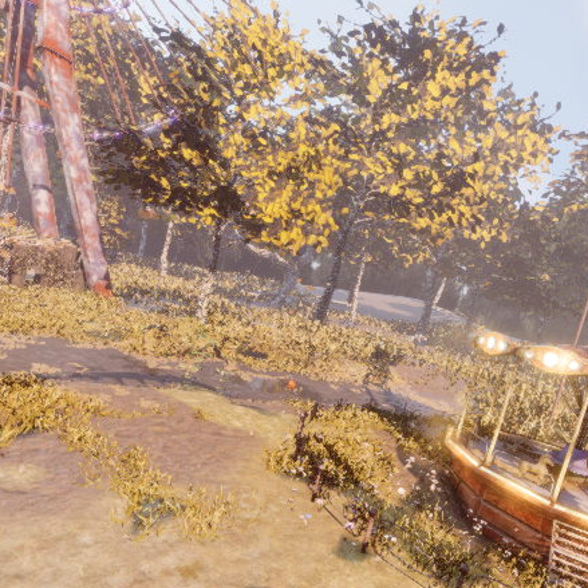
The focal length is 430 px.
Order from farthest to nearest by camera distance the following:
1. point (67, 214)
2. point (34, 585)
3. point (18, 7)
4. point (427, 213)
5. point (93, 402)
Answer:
point (67, 214)
point (427, 213)
point (18, 7)
point (93, 402)
point (34, 585)

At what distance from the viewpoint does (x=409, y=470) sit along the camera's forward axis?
1349 cm

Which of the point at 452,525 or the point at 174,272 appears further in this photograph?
the point at 174,272

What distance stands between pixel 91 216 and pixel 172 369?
52.6 feet

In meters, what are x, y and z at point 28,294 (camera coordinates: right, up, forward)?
(-16.45, -0.19, 28.24)

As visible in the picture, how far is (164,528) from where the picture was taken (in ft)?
25.0

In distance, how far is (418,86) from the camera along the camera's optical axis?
129 ft

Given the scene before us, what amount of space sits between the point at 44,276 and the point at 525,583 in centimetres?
3420

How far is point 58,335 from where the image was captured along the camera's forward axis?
22.9m

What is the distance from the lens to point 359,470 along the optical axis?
39.9 ft

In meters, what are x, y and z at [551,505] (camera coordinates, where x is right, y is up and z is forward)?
(6.42, -5.28, 9.75)

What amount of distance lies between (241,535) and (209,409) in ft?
21.7

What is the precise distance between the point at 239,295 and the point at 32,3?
42412 mm

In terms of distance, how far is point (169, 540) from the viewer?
24.9 ft

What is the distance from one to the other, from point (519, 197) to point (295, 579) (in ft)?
216

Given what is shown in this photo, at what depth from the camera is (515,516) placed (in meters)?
10.6

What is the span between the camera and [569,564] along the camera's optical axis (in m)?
8.74

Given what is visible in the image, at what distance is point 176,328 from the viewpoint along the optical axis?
88.7ft

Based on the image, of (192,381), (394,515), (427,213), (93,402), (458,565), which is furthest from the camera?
(427,213)

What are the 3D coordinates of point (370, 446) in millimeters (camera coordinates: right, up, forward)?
(2630, -5242, 14000)

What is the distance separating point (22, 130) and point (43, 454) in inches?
1292

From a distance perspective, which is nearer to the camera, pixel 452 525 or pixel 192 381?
pixel 452 525

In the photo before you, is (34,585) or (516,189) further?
(516,189)
